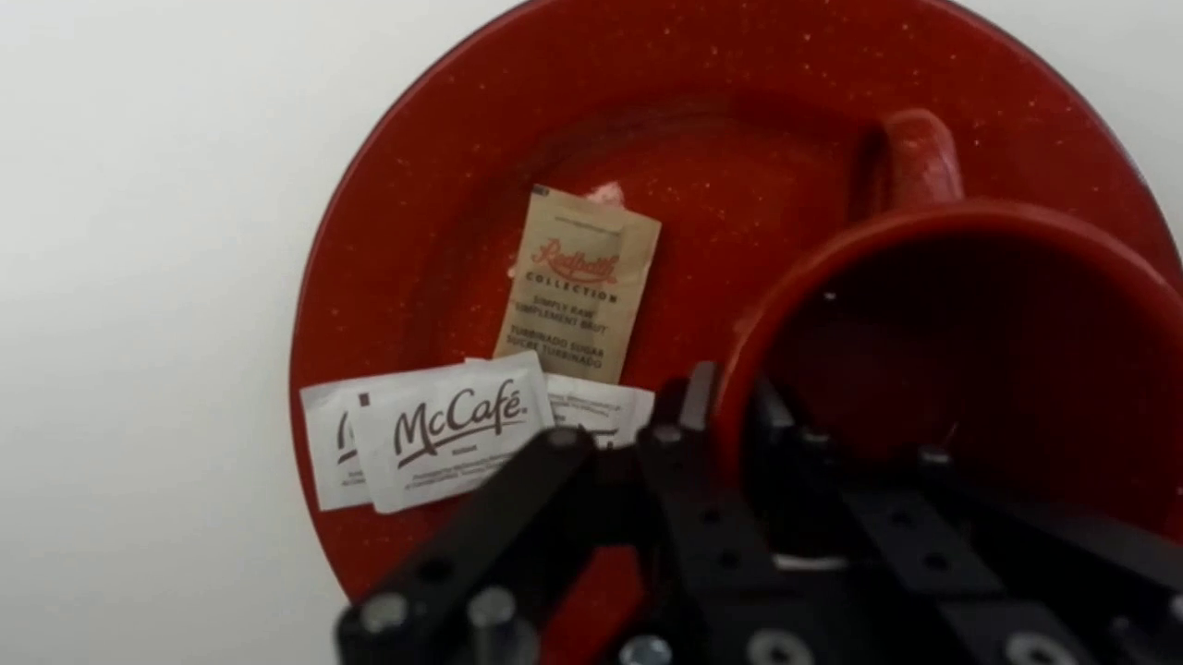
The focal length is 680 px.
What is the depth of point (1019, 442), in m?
0.169
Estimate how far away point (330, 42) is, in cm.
22.5
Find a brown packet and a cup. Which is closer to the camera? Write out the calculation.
Brown packet: pixel (579, 286), depth: about 22.0 cm
Cup: pixel (980, 221), depth: about 12.2 cm
Compare the depths: 12.2 < 22.0
Closer: cup
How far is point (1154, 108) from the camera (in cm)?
18.9
